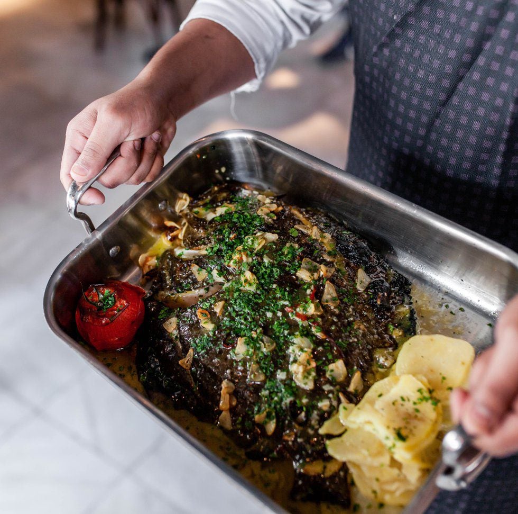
Question: Is the boiled potato slice near x=398, y=415 at a shallower depth than the sliced garlic near x=188, y=252? (yes/no)
Answer: yes

Question: closest to cam between the roasted red tomato near x=110, y=314 and the spot at x=225, y=1? Tell me briefly.
Answer: The roasted red tomato near x=110, y=314 is nearer the lens.

Question: What's the depth of the spot at x=370, y=44 in this frame? Tell me briefly.
Answer: 625 mm or so.

Question: How far off is the spot at x=190, y=222 from whoever took this picture? Tell me briefly.
Answer: 669 mm.

Question: Estimate the true distance between the roasted red tomato near x=110, y=314 and the sliced garlic near x=188, y=252. Tell me briefly.
Answer: Roughly 96 mm in a straight line.

